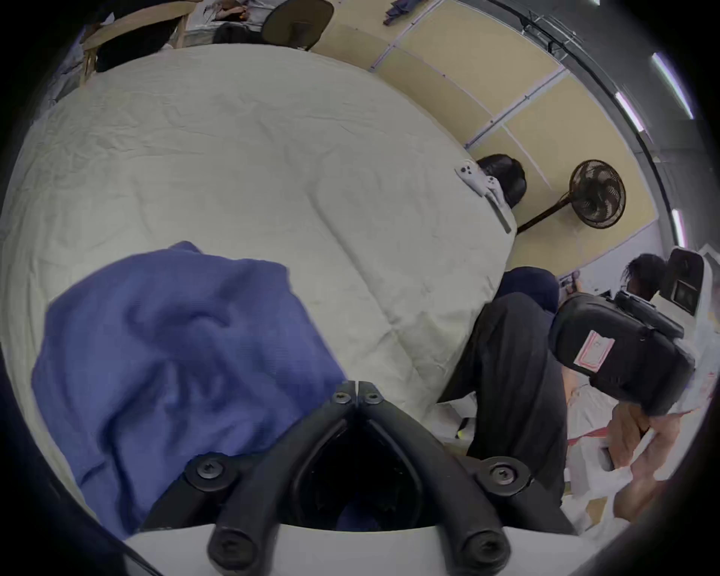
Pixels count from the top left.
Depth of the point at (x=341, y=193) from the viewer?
223 mm
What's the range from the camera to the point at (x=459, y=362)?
240 mm
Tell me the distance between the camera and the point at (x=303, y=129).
240 mm
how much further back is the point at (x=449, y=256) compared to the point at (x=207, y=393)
197 mm
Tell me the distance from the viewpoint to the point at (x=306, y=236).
179 mm
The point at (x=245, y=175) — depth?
169 mm
